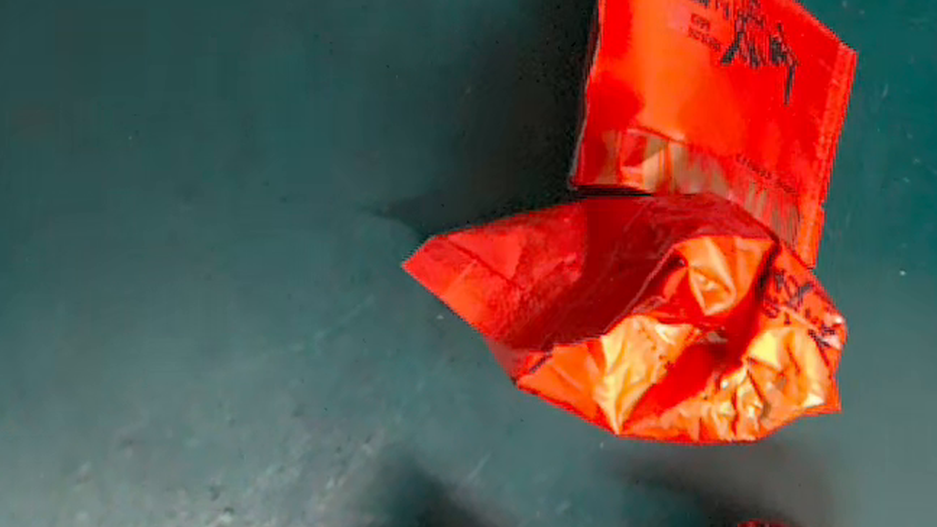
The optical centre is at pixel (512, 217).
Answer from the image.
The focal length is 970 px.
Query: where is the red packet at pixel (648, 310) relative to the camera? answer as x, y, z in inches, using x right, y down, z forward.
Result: (1.0, 0.6, 6.6)
